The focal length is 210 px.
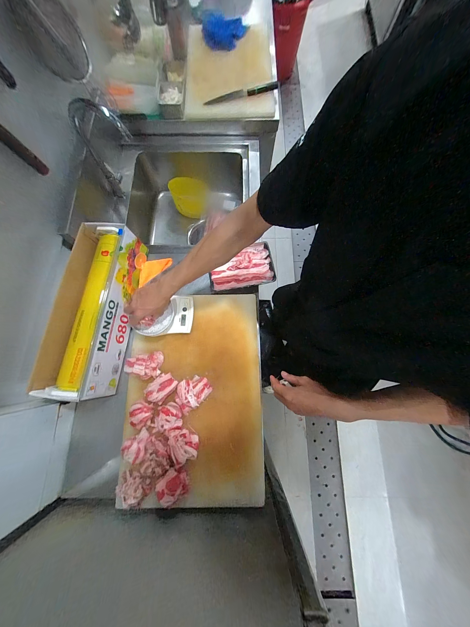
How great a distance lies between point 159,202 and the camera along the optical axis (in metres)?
1.176

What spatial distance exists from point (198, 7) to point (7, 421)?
1943 mm

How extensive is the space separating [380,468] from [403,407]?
1303 mm

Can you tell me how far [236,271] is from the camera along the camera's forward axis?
27.85 inches

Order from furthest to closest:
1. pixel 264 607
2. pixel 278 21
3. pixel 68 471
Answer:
pixel 278 21 > pixel 68 471 > pixel 264 607

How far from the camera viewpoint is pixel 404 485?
4.369 ft

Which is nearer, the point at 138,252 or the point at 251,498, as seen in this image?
the point at 251,498

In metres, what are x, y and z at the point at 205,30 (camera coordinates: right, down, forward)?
(-0.146, -1.419, 1.032)

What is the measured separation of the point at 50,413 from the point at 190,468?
397 mm

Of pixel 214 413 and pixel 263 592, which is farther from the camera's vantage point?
pixel 214 413

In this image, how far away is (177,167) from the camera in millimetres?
1075

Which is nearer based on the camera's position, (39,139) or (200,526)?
(200,526)

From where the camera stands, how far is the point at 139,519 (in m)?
0.538

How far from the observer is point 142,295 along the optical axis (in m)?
0.535

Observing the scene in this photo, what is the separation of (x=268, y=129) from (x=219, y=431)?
124.8 centimetres

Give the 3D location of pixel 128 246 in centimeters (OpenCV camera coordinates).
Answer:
(-32.7, -20.5, 63.2)

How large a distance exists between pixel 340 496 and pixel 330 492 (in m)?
0.058

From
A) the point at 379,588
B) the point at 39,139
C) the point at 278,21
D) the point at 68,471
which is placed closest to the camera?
the point at 68,471

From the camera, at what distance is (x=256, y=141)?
0.949 meters

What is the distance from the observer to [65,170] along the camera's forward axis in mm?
707

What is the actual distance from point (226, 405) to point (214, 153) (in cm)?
107.5

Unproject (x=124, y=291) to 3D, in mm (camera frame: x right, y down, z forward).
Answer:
(-339, -67, 630)

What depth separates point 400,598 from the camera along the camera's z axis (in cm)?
110.9
